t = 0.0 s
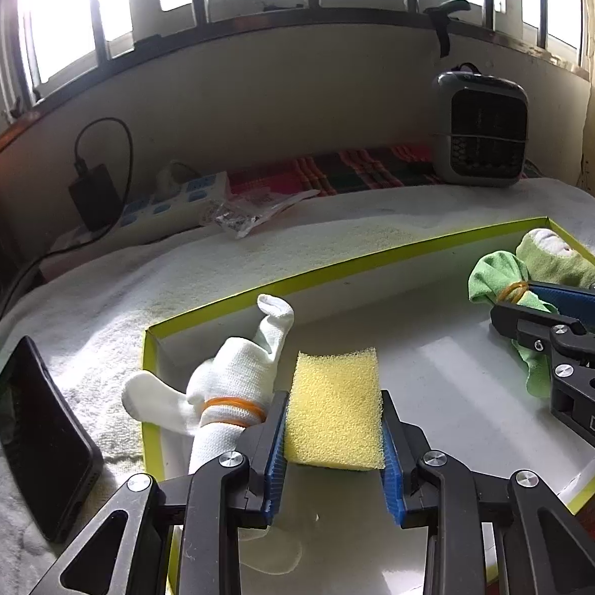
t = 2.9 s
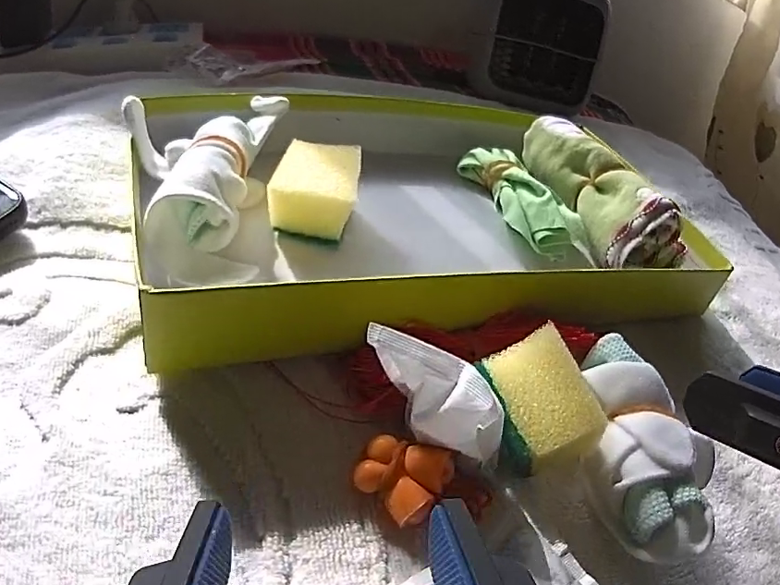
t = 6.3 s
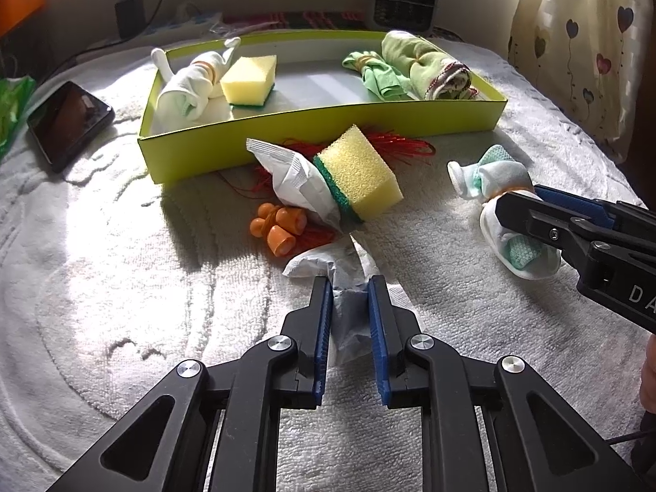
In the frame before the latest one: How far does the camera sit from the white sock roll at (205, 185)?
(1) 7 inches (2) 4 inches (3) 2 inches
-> 1
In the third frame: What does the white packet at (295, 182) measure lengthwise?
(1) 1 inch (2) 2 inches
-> 2
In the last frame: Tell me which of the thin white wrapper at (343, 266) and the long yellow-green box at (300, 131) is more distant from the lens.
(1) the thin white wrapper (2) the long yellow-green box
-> 2
